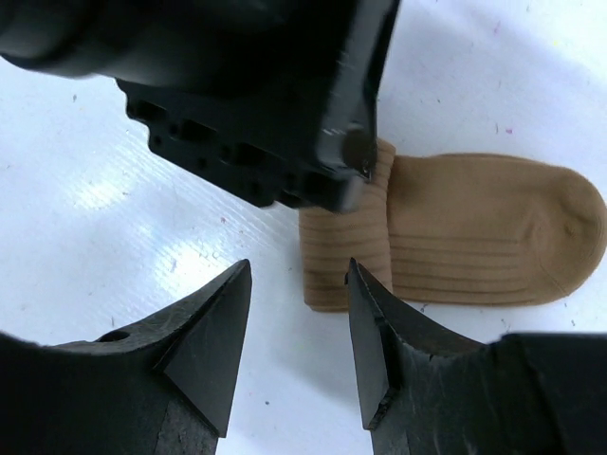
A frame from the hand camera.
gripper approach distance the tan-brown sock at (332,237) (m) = 0.03
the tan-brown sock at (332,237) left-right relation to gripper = right
